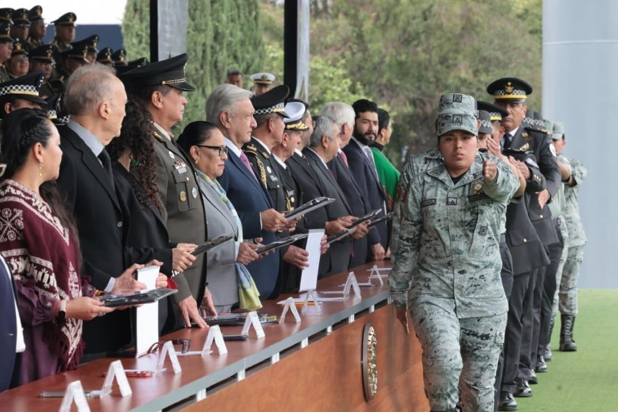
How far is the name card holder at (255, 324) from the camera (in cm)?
682.9
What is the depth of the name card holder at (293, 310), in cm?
753.8
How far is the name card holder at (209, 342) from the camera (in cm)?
610.2
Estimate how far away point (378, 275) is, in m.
10.418
